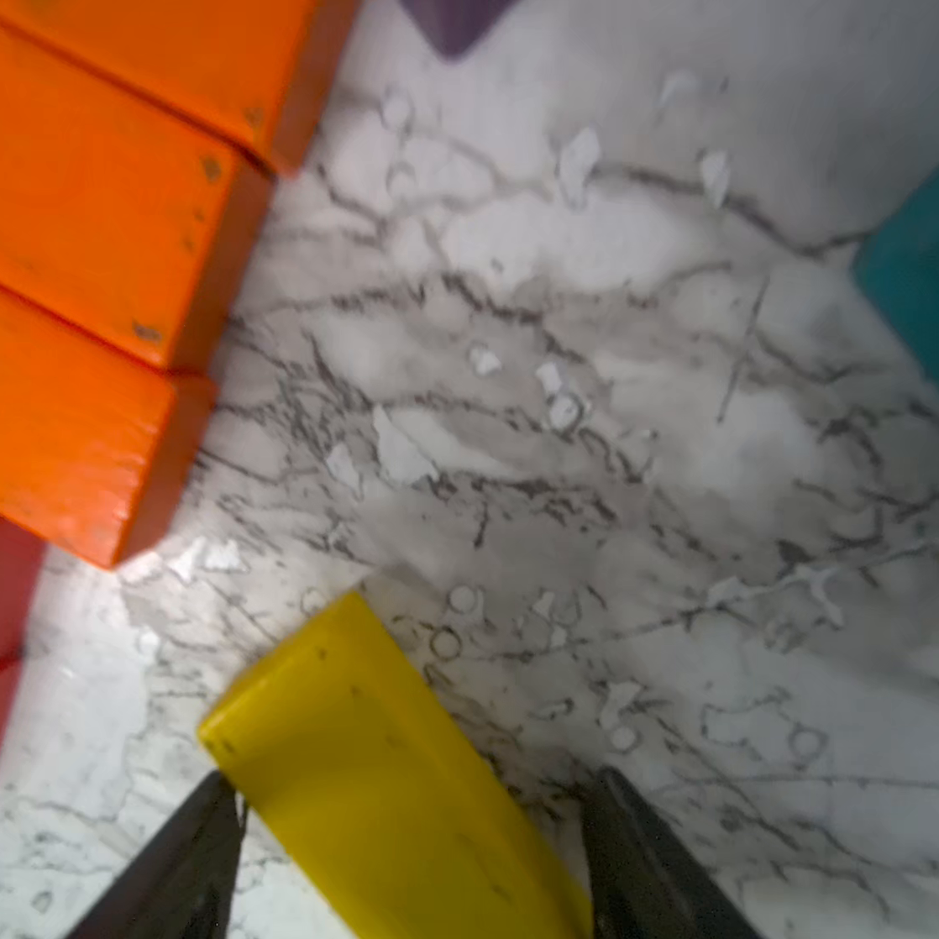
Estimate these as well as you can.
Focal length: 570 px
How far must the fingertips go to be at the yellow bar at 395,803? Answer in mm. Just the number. 13
